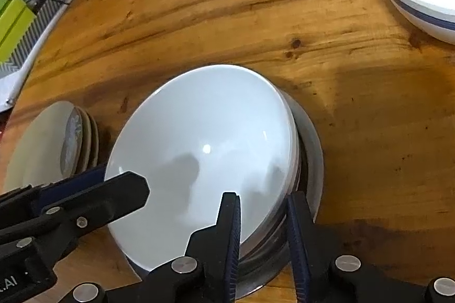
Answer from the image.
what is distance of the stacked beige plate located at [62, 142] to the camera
approx. 0.277 m

